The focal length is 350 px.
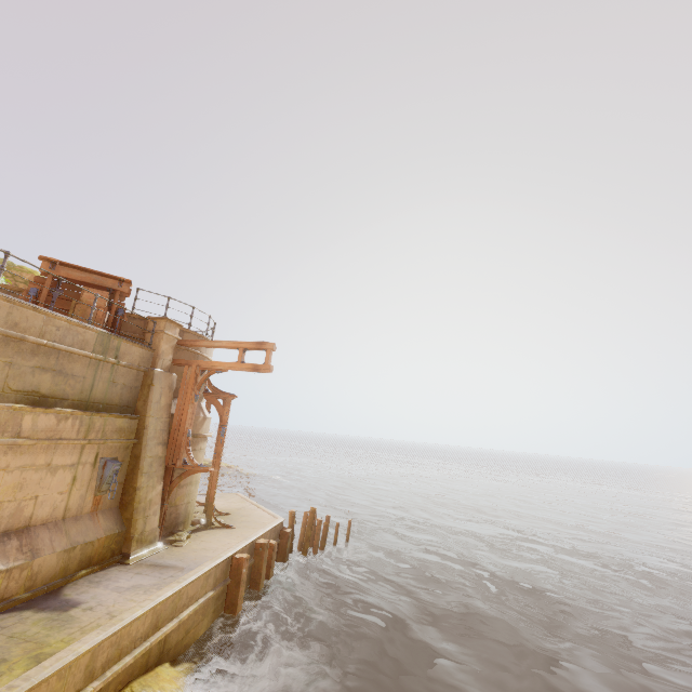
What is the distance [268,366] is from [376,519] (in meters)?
21.0

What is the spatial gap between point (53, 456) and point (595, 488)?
9246cm

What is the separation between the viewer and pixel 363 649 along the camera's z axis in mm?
10555

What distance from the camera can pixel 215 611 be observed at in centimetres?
984

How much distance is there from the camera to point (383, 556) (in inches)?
747

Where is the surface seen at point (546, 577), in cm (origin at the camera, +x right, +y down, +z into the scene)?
(1045, 1209, 1803)

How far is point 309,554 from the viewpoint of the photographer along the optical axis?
1642cm

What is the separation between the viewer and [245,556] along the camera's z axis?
419 inches

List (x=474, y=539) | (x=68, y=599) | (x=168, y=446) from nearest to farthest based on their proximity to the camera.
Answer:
(x=68, y=599), (x=168, y=446), (x=474, y=539)

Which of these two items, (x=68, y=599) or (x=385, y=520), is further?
(x=385, y=520)

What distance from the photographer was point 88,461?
879 cm

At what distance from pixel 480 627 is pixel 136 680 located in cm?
1116

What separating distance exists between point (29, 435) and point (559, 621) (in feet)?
60.8

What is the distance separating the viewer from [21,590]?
6.98 m

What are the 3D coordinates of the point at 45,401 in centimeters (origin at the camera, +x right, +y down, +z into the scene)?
(-684, 127, 789)

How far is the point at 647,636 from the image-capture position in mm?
12961

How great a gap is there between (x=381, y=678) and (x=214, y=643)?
475 centimetres

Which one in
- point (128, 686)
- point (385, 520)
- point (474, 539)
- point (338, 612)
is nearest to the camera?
point (128, 686)

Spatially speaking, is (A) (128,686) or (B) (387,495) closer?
(A) (128,686)

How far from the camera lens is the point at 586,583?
17.8 metres

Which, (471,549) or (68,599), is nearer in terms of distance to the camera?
(68,599)

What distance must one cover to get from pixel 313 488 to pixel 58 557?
33.7 meters

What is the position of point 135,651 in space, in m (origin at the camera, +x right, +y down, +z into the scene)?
(-4.13, 6.00, 6.80)
